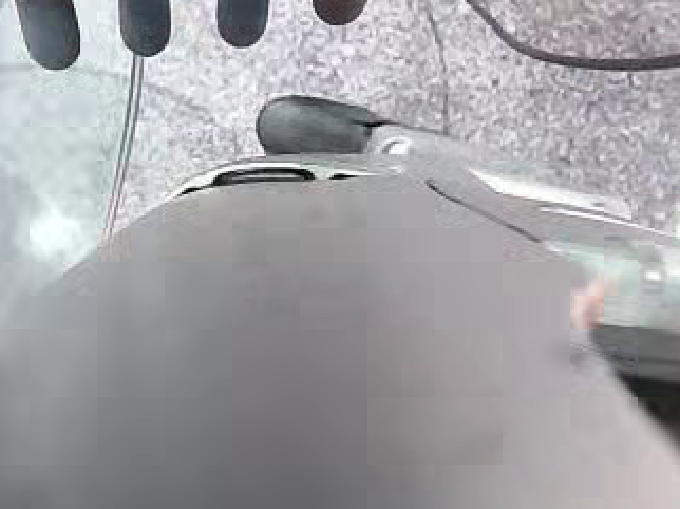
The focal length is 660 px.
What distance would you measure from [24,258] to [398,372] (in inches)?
24.49

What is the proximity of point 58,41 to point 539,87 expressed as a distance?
1.800 feet

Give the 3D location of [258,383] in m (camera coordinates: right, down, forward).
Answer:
(-0.011, 0.018, 0.094)

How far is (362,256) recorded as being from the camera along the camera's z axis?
96 mm

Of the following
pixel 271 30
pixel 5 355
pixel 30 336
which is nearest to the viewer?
pixel 30 336

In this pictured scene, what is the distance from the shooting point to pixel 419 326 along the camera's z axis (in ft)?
0.27

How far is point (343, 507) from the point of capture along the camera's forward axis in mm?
79

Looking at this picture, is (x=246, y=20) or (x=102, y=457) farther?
(x=246, y=20)

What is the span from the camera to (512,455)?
9.2 centimetres

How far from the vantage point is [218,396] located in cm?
9.1

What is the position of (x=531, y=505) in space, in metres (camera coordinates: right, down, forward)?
(0.021, 0.028, 0.085)

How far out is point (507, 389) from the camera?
77 mm

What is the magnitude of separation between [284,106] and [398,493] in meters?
0.56

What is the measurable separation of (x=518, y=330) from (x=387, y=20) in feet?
1.90

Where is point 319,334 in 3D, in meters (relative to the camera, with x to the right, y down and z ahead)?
(-0.003, 0.009, 0.079)

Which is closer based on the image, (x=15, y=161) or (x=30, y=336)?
(x=30, y=336)

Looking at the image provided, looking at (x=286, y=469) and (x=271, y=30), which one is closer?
(x=286, y=469)

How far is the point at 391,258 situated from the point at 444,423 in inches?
0.87

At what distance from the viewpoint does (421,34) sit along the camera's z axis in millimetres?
622

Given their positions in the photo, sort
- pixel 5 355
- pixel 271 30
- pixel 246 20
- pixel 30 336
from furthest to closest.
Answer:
pixel 271 30 → pixel 246 20 → pixel 5 355 → pixel 30 336

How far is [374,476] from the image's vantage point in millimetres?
84

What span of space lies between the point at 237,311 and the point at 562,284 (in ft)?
0.16

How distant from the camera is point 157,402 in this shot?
0.09 meters
